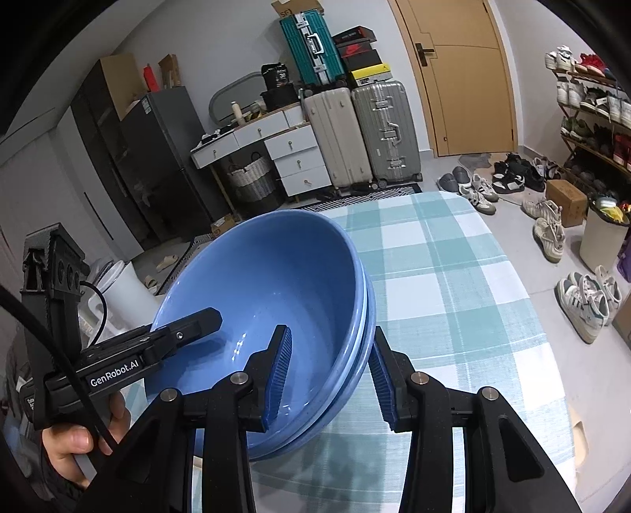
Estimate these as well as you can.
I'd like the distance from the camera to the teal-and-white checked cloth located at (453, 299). 33.3 cm.
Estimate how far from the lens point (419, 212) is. 53.5 cm.
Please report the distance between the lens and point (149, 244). 270.0 cm.
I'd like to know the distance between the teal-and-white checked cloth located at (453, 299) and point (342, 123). 168.3 cm.
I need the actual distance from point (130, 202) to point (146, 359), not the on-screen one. 331.9 cm.
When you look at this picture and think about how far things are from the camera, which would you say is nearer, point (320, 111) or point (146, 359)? Point (146, 359).
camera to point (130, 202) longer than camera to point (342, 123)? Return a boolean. True
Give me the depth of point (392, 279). 40.5 cm.
